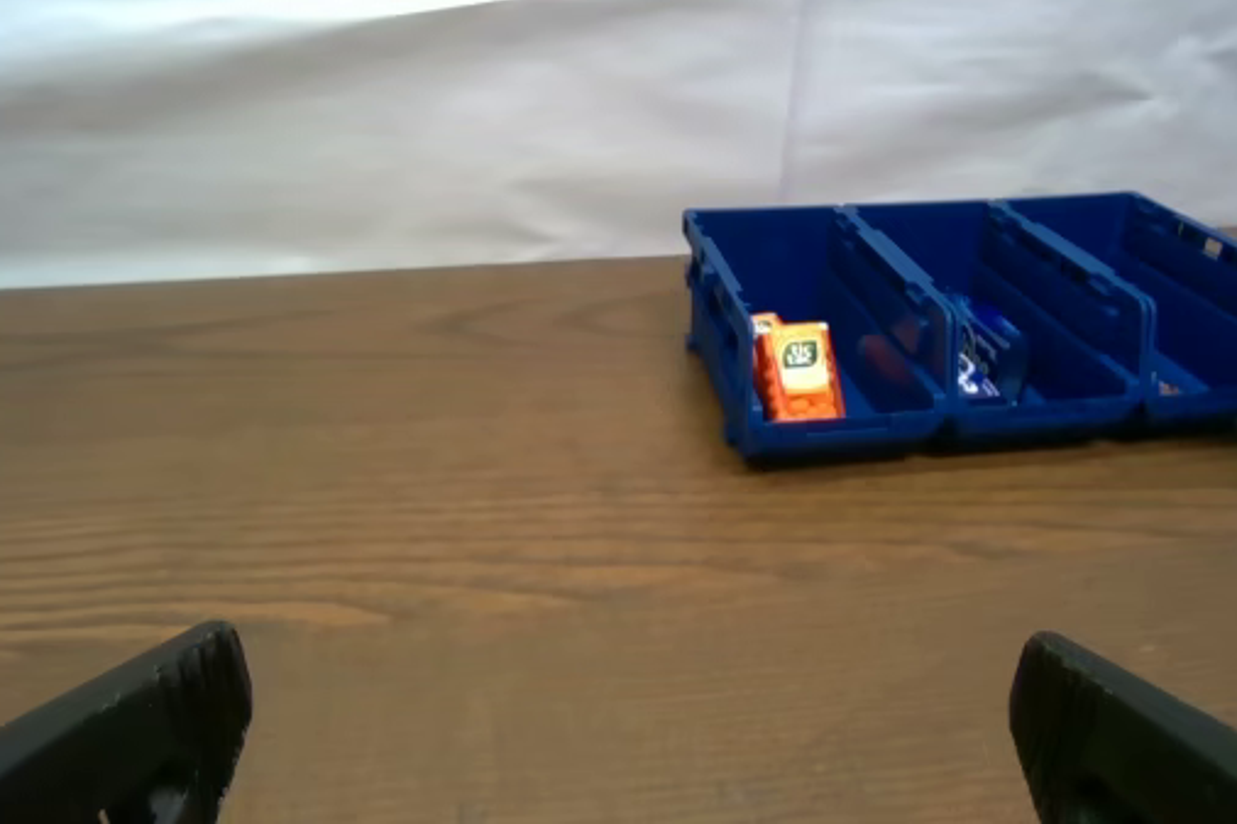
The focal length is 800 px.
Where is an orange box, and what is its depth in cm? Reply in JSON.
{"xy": [795, 360], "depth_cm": 40.0}
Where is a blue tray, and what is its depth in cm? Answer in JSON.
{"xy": [1177, 326], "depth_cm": 46.7}
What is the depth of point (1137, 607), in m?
0.320
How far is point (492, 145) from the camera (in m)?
0.565
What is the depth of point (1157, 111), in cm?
60.8
